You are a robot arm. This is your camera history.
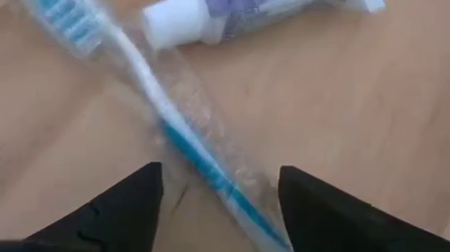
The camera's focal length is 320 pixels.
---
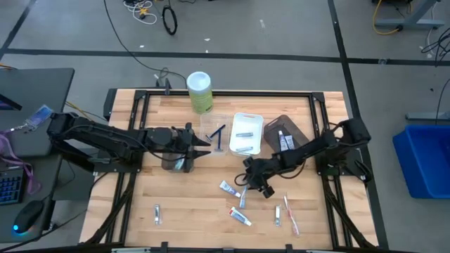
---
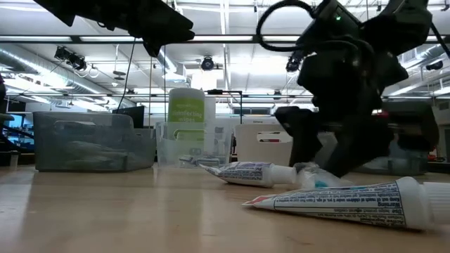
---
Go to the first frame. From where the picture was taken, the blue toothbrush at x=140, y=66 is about 0.115 m away.
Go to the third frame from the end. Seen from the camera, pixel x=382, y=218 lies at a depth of 0.072 m.
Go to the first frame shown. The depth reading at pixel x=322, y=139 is 0.128 m.
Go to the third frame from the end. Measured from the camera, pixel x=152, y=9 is 0.110 m away.
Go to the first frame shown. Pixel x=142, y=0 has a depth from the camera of 0.128 m.
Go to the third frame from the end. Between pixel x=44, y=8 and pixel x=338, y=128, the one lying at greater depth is pixel x=338, y=128.
